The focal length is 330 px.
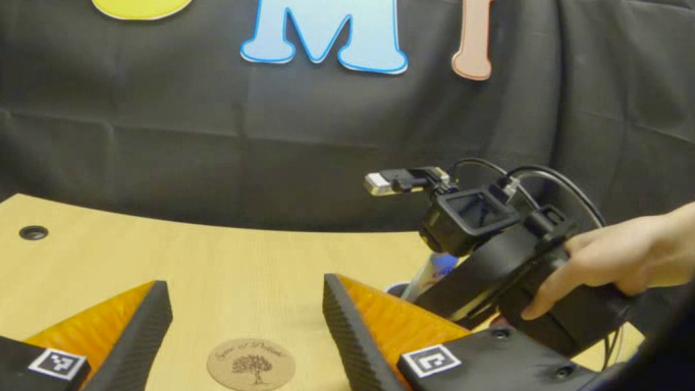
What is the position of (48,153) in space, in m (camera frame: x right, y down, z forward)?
(-0.754, -0.088, 0.569)

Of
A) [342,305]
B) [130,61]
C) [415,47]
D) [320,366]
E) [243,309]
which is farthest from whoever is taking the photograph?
[415,47]

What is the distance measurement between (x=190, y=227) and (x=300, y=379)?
439 mm

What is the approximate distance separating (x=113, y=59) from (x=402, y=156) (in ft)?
2.615

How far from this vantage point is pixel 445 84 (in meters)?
0.831

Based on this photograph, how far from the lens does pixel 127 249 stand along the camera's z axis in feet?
1.572

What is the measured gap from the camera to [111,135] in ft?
2.031

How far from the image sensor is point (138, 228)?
0.554 metres

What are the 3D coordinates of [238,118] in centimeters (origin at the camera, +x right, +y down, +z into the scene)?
(-25.2, -20.4, 71.3)

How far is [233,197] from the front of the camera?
0.775 meters

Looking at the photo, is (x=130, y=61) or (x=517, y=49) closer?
(x=130, y=61)

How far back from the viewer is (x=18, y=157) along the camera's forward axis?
53.7 centimetres

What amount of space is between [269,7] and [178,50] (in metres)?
0.257

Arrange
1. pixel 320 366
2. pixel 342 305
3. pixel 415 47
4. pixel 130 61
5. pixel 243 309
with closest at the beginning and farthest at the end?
pixel 342 305 → pixel 320 366 → pixel 243 309 → pixel 130 61 → pixel 415 47

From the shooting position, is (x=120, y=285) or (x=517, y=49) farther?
(x=517, y=49)

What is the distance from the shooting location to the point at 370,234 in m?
0.787

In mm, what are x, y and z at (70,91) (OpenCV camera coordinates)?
(-663, -270, 540)

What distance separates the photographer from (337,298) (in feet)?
0.447

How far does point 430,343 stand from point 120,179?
32.12 inches

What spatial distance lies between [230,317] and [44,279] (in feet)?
0.969

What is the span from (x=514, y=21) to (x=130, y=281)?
4.124ft

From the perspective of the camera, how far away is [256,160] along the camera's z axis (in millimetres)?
760

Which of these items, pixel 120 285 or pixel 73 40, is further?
pixel 73 40
